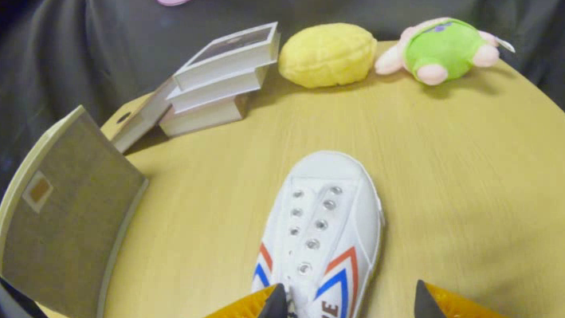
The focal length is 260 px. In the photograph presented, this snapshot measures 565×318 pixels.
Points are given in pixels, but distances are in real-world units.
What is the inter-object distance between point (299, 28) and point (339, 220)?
72.5 cm

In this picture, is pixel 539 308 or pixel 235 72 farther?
pixel 235 72

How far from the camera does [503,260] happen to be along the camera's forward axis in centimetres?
14.3

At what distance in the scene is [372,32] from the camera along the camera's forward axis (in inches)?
25.47

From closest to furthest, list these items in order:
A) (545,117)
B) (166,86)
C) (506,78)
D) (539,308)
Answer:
(539,308) < (545,117) < (506,78) < (166,86)

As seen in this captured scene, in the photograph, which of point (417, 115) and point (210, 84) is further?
point (210, 84)

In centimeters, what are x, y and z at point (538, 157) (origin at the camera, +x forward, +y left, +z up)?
(19.0, -28.2, 1.4)

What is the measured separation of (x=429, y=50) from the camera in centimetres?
30.5

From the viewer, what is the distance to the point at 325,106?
378 mm

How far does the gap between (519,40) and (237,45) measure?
78.1 cm

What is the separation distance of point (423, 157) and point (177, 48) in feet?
2.984

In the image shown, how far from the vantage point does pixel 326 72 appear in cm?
38.4

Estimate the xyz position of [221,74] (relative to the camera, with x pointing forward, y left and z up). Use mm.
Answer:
(401, 105, 157)

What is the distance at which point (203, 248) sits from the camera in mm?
265

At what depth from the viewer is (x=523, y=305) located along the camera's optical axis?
4.20 inches

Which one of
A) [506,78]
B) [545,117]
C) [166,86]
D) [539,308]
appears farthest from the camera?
[166,86]

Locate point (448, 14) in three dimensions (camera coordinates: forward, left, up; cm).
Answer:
(52.4, -41.6, 49.9)

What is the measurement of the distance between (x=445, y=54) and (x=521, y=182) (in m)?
0.230

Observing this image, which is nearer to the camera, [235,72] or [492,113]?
[492,113]

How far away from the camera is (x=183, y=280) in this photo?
244mm

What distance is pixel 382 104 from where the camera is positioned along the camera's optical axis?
342mm

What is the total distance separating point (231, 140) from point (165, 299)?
0.263m

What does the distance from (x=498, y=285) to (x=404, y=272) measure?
0.279 feet
